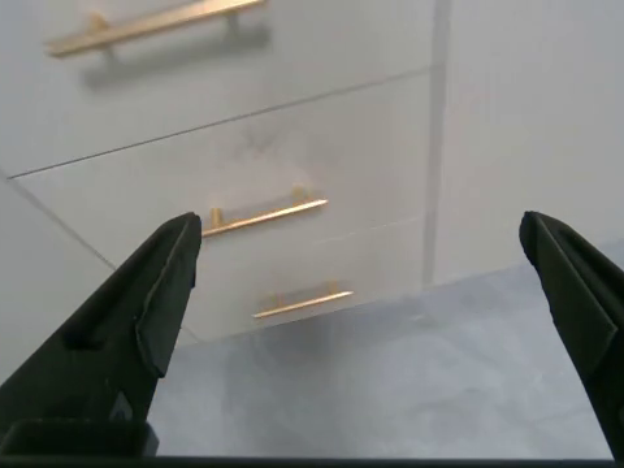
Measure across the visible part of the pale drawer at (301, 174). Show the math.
Physical size ≈ 39.9 cm
Edge pixels: (77, 232), (426, 143)
Size in the image = √((426 − 77)² + (232 − 143)²) = 360 px
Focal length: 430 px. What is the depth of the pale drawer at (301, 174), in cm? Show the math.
Distance = focal length × physical size ÷ size in the image = 430 × 39.9 ÷ 360 = 47.7 cm
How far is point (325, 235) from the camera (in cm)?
57.6
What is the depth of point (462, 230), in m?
0.654
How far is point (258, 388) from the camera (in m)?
0.806
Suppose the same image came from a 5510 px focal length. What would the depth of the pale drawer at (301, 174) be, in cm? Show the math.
Distance = focal length × physical size ÷ size in the image = 5510 × 39.9 ÷ 360 = 610.7 cm
